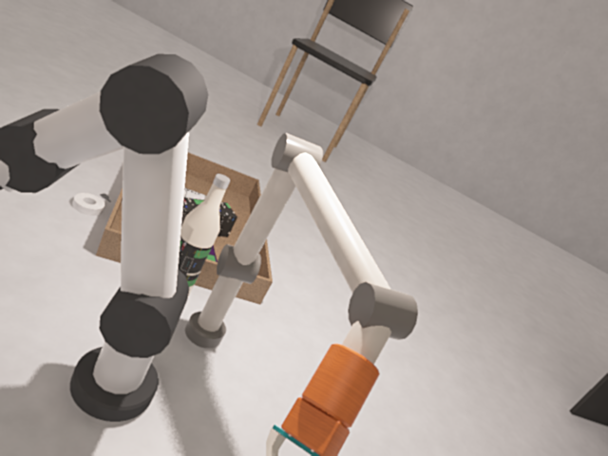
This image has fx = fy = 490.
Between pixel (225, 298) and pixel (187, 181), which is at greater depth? pixel (187, 181)
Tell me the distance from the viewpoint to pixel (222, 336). 1.01 m
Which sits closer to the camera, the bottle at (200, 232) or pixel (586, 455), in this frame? the bottle at (200, 232)
